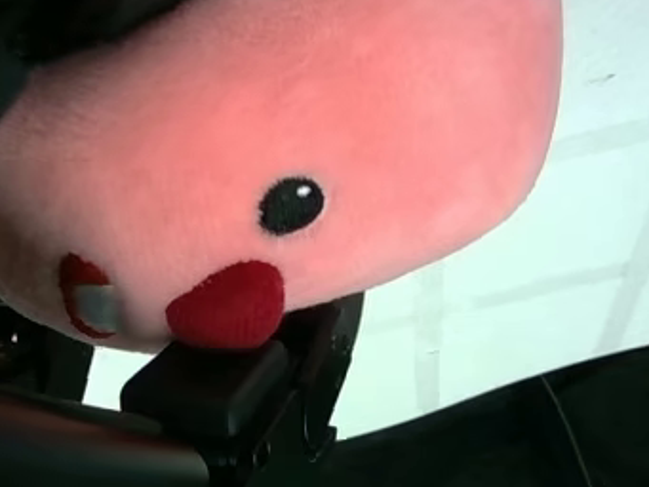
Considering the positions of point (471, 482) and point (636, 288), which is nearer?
point (636, 288)

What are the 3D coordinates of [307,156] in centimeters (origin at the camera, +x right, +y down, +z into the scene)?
(-0.2, -1.1, 9.8)

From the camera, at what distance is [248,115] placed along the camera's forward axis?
9.4 centimetres

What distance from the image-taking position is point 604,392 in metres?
0.767

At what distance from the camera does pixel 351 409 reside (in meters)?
0.375

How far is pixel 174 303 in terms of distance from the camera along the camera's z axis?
3.87 inches

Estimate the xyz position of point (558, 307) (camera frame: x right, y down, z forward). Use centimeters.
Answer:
(9.9, 2.7, 33.4)

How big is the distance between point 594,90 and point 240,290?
16.5 cm

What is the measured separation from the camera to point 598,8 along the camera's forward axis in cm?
20.5

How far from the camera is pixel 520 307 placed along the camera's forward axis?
0.327 meters

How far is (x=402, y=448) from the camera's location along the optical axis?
77.8cm

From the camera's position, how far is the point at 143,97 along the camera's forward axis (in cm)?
9.0

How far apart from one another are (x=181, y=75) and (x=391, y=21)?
0.028 meters

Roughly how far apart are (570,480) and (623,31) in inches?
23.40

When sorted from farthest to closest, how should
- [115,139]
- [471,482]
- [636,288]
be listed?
[471,482]
[636,288]
[115,139]

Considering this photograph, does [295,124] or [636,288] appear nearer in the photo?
[295,124]

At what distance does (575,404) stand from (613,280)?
1.563 feet

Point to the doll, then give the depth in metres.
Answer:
[375,84], 0.099 metres
